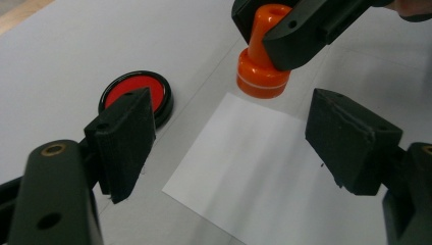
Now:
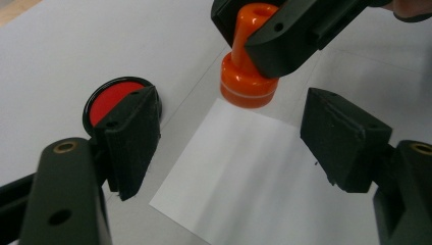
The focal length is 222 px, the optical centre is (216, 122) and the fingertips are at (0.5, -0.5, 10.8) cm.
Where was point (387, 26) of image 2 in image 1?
[392, 25]
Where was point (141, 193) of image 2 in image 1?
[151, 182]
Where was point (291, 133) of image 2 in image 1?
[298, 126]
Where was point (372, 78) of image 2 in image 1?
[376, 75]
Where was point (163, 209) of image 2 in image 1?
[175, 196]
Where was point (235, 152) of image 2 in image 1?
[244, 144]
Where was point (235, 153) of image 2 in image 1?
[244, 145]
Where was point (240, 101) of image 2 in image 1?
[255, 92]
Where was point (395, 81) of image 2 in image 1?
[399, 78]
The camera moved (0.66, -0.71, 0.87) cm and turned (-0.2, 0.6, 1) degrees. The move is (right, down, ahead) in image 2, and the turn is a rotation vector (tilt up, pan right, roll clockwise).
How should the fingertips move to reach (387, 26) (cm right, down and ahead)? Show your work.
In image 1: (392, 25)
Lens distortion: small
With the camera's turn undone = (392, 25) rotated by (0.2, -0.6, -1) degrees = (387, 22)
Shift in y = 22 - 26 = -4 px, too small to triangulate
Depth by eye ≈ 23.2 cm
Right of the camera ≈ 18.1 cm
Down from the camera ≈ -10.2 cm
Offset = (right, down, depth) - fingertips = (18.1, -10.2, 23.2) - (0.5, -0.5, 10.8) = (17.6, -9.7, 12.4) cm
Between the fingers? no
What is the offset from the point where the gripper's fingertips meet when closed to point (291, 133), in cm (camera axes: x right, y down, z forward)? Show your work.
In image 1: (298, 126)
Lens distortion: small
With the camera's turn undone = (298, 126) rotated by (0.2, -0.6, -1) degrees = (295, 124)
Shift in y = 124 - 133 = -9 px, too small to triangulate
Depth by eye ≈ 17.9 cm
Right of the camera = (x - centre x) × depth / focal length = (291 - 216) × 17.9 / 222 = 6.0 cm
Down from the camera = (y - centre y) × depth / focal length = (133 - 122) × 17.9 / 222 = 0.9 cm
Offset = (right, down, depth) - fingertips = (6.0, 0.9, 17.9) - (0.5, -0.5, 10.8) = (5.5, 1.4, 7.1) cm
Between the fingers? no
